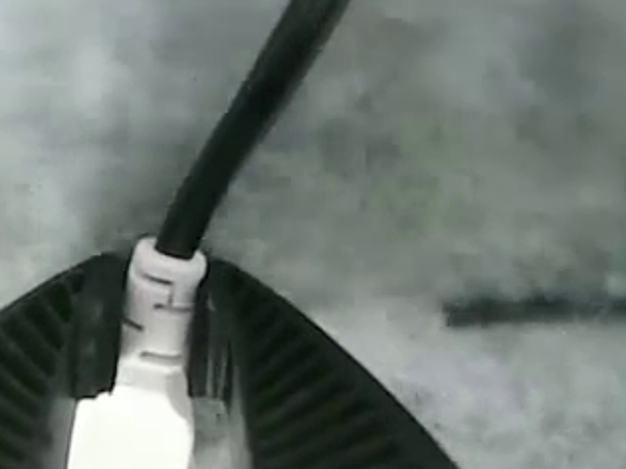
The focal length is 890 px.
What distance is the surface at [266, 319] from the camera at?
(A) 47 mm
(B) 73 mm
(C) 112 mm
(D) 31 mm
(C) 112 mm
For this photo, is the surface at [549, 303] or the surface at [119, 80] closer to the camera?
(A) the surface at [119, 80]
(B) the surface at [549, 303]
(A) the surface at [119, 80]
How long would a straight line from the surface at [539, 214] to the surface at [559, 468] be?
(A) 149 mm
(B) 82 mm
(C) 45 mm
(C) 45 mm
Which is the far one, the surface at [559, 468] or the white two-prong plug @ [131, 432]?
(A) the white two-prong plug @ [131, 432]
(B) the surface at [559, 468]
(B) the surface at [559, 468]
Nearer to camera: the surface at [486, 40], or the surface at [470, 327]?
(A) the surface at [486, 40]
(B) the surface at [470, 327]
(A) the surface at [486, 40]
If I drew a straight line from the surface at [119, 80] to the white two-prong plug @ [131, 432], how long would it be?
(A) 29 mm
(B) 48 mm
(B) 48 mm
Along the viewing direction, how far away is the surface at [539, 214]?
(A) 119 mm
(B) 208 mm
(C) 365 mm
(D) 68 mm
(A) 119 mm
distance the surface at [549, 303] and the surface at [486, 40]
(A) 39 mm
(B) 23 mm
(A) 39 mm
